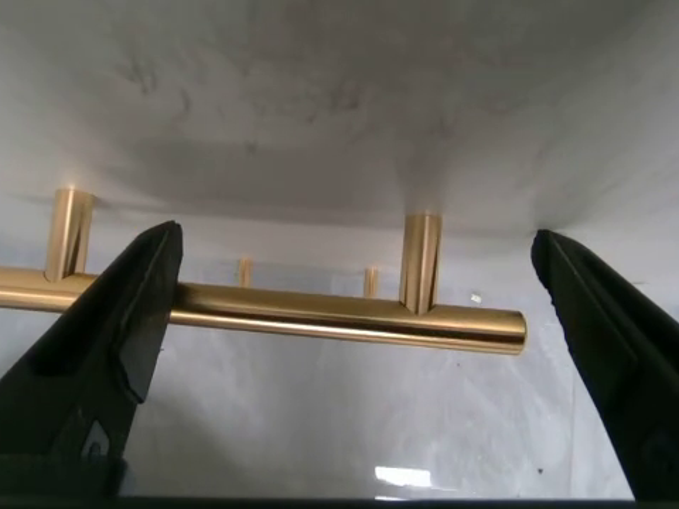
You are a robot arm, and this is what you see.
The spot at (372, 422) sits 52.9 centimeters from the camera.
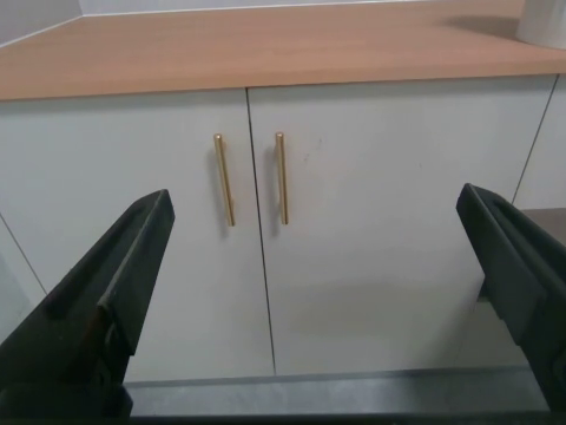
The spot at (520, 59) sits 46.9 centimeters from the camera.
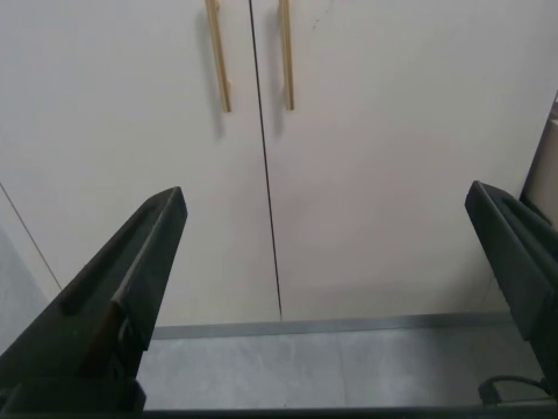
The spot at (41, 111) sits 49.8 centimeters from the camera.
